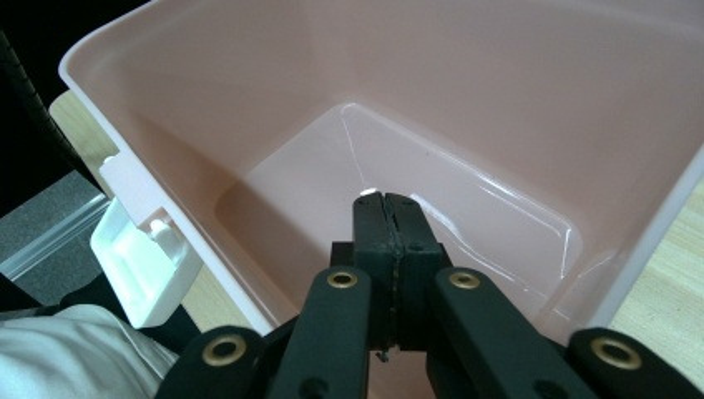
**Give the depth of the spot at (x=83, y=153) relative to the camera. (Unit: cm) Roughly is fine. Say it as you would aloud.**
Thirty-three centimetres

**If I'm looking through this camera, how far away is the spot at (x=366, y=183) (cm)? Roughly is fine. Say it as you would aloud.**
Twenty-five centimetres

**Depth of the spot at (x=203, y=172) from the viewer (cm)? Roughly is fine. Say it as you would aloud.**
Twenty-four centimetres

